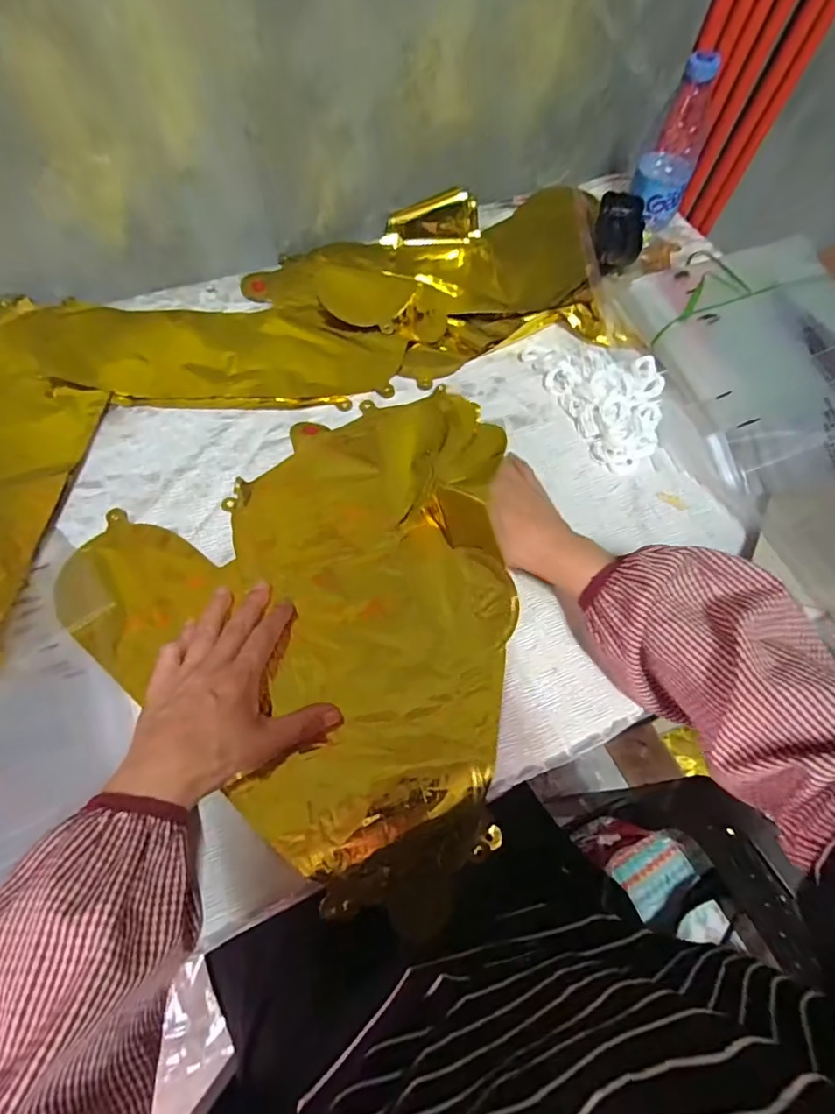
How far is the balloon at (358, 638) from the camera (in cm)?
40.6
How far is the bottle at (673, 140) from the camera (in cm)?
60.8
